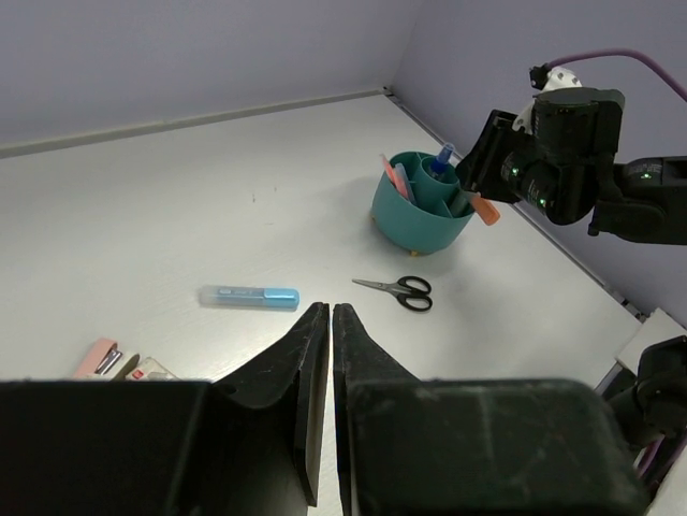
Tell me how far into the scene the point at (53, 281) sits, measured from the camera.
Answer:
The depth is 45.9 centimetres.
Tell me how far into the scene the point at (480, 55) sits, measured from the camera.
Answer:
The depth is 82.1 centimetres.
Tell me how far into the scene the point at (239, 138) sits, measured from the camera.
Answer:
The depth is 71.1 centimetres.
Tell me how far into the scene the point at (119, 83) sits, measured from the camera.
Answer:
The depth is 61.6 centimetres.
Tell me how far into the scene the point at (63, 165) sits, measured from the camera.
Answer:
The depth is 56.6 centimetres.
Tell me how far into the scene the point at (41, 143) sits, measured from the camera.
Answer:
The depth is 58.1 centimetres.
